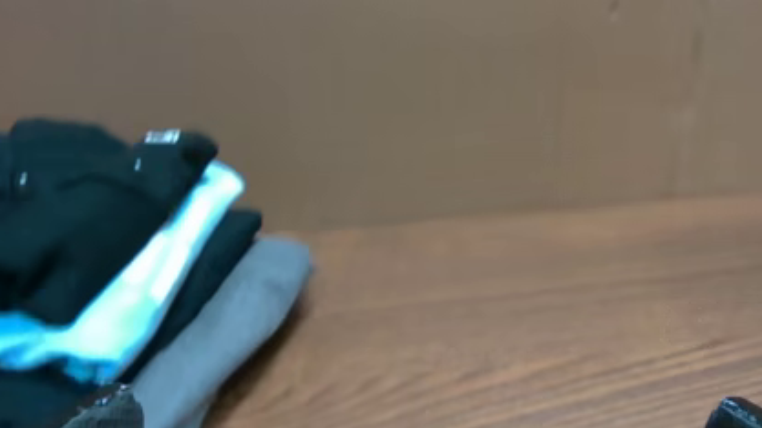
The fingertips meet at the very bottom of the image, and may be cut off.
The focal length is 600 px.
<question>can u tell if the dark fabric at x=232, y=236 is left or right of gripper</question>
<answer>left</answer>
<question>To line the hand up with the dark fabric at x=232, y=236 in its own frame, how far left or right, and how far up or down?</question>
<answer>left: 0.146 m; down: 0.142 m</answer>
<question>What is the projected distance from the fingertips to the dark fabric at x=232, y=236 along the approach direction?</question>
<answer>0.319 m</answer>
